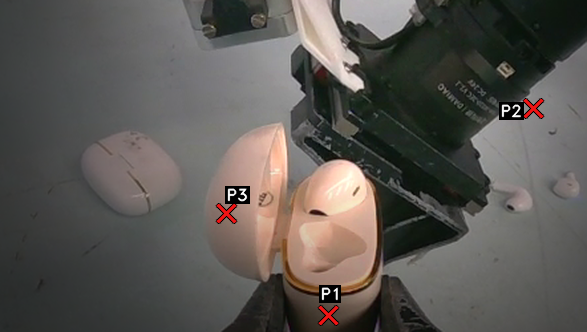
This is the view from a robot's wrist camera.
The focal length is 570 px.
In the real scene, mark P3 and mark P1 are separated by 3.1 cm, point to point.
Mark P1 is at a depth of 12.0 cm.
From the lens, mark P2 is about 47.7 cm away.
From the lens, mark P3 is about 12.0 cm away.
